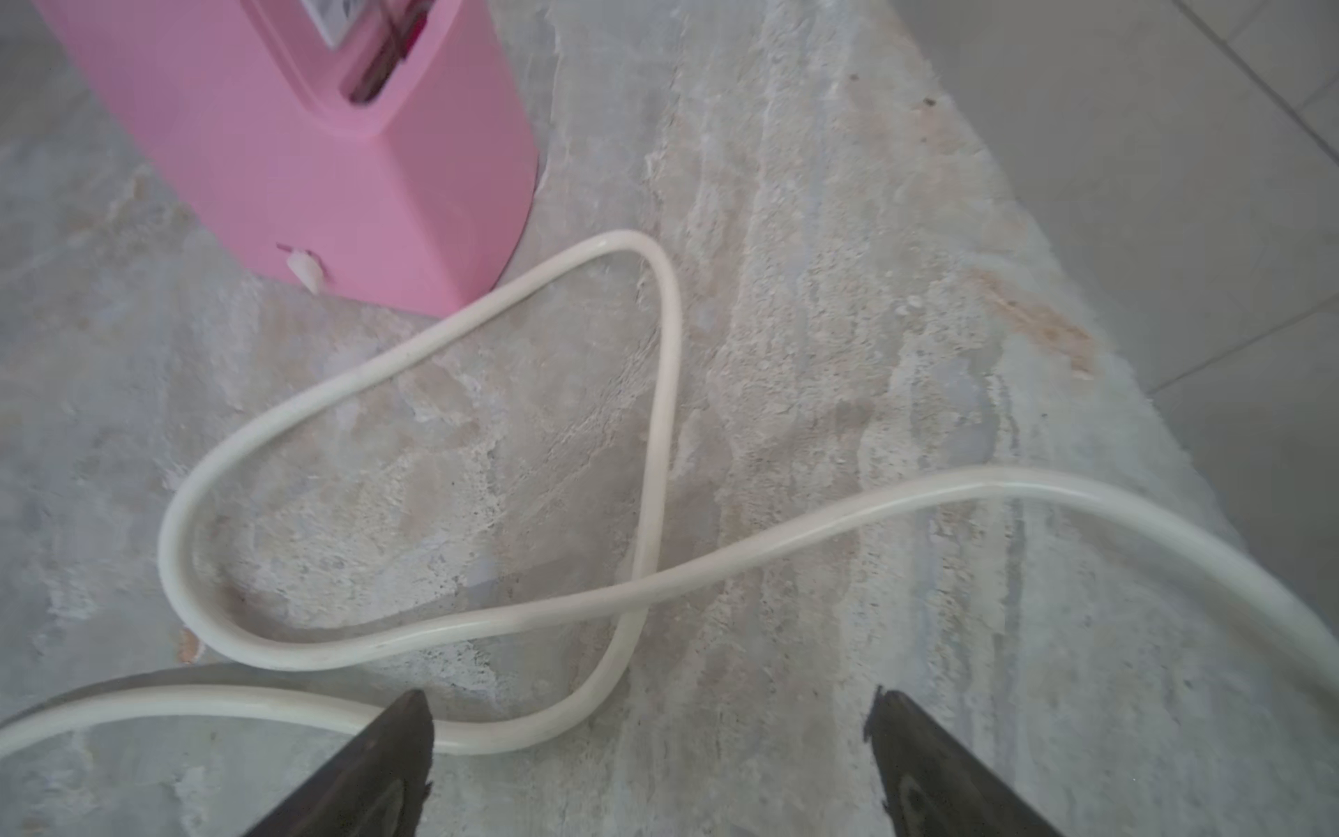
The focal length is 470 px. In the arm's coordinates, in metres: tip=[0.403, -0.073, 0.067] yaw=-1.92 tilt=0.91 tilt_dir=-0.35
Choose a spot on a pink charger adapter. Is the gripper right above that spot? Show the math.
Pink charger adapter: at (332, 129)
Where the gripper would land: (649, 703)
Gap right in the picture ≈ -0.089 m
Gap up in the picture ≈ 0.129 m
Picture right, in the arm's axes = (cos(yaw), sin(yaw)) = (cos(-1.92), sin(-1.92)) = (-0.342, -0.940)
Picture up, in the arm's axes = (-sin(yaw), cos(yaw)) = (0.940, -0.342)
Move = gap right × picture right + gap up × picture up = -0.089 × (-0.342, -0.940) + 0.129 × (0.940, -0.342) = (0.152, 0.040) m
New position = tip + move = (0.403, -0.073) + (0.152, 0.040) = (0.555, -0.033) m
Distance to move = √(0.152² + 0.040²) = 0.157 m
Lined up (within 0.02 m)? 0.157 ≥ 0.02, so no
